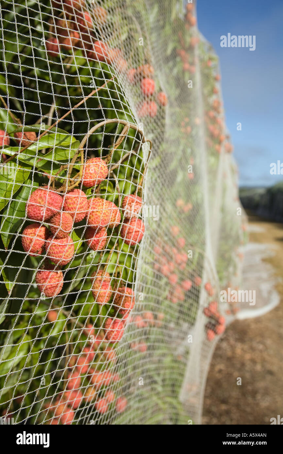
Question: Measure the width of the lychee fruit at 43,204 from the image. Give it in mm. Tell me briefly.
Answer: Somewhere near 34 millimeters.

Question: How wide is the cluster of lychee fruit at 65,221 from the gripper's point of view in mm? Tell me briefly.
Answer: Looks like 111 millimeters.

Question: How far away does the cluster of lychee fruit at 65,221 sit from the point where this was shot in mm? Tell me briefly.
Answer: Depth: 378 millimeters.

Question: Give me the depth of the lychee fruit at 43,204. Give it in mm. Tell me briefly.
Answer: It's 367 millimeters away.

